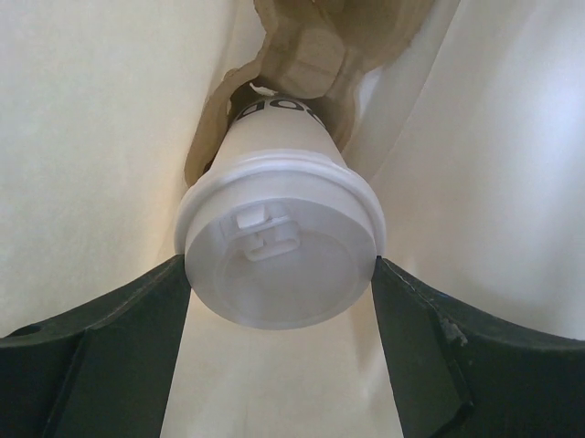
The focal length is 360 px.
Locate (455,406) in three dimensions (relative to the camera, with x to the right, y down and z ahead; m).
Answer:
(0.037, 0.040, 0.077)

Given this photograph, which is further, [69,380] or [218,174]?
[218,174]

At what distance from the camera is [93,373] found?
0.240 ft

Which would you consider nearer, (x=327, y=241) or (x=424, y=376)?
(x=424, y=376)

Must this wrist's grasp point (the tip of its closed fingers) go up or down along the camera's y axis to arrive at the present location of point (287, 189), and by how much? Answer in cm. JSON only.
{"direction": "up", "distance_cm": 2.9}

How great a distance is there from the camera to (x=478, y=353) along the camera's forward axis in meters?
0.068

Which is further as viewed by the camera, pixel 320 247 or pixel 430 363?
pixel 320 247

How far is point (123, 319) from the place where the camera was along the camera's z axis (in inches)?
3.39

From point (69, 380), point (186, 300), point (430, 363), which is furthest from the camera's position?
point (186, 300)

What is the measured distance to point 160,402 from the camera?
112 mm

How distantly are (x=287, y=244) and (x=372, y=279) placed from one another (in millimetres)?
44

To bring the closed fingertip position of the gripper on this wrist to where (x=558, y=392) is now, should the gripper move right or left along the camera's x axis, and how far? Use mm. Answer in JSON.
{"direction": "right", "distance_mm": 42}

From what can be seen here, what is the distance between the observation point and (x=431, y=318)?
0.089 meters

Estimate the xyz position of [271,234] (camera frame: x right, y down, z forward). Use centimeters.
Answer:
(-0.5, 0.4, 12.4)

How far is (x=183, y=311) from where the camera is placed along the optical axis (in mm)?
136

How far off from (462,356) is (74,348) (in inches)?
3.03

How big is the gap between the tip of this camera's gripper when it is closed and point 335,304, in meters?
0.028

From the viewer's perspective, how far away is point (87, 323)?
3.12 inches

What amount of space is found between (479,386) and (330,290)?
0.079 meters

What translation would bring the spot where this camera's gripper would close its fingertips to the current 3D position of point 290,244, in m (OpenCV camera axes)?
(0.003, -0.010, -0.022)

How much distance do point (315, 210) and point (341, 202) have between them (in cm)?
1.1

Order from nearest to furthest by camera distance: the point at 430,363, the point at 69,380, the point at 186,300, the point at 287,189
the point at 69,380 < the point at 430,363 < the point at 287,189 < the point at 186,300

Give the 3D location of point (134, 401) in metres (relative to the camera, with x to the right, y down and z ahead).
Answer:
(-0.039, 0.047, 0.093)

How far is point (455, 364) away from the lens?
0.252 feet

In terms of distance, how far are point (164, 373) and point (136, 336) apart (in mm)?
30

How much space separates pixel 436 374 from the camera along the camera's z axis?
86 mm
